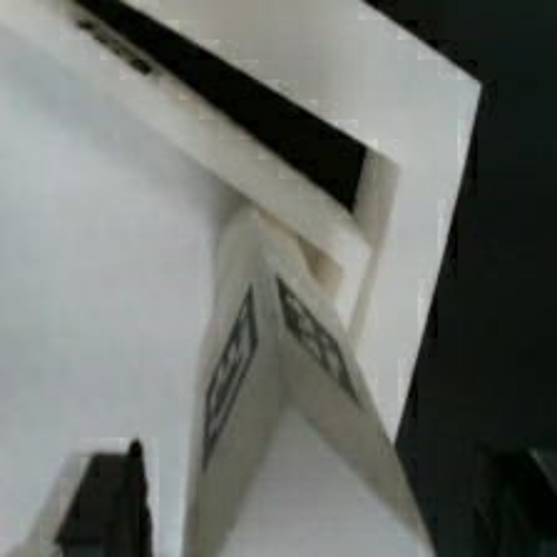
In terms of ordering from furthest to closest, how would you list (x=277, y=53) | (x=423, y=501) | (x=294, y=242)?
(x=423, y=501), (x=294, y=242), (x=277, y=53)

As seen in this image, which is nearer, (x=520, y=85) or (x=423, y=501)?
(x=520, y=85)

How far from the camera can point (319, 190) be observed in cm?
14.4

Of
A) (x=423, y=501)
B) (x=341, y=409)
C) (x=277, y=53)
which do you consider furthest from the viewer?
(x=423, y=501)

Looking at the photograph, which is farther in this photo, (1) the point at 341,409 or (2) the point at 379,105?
(2) the point at 379,105

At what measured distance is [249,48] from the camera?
0.350 feet

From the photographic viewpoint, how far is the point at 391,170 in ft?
0.405

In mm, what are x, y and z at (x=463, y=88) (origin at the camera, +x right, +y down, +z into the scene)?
(54, -31, 117)

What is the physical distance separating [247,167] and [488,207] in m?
0.102

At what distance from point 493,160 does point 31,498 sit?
193mm

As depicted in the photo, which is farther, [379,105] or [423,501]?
[423,501]

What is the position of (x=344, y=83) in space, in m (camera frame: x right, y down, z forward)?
(0.018, -0.031, 0.112)

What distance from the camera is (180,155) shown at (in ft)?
0.443

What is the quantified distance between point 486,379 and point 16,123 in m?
0.188

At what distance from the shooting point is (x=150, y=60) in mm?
128

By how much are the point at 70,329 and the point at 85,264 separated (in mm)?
15

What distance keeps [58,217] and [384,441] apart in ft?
0.376

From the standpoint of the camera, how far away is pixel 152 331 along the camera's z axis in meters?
0.145

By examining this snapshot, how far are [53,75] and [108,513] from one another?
93 millimetres

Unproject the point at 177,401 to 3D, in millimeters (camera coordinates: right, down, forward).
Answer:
(-40, 28, 151)

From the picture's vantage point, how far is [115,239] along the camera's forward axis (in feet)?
0.451

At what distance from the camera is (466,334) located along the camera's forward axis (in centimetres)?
16.7

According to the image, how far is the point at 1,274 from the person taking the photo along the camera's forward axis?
134mm
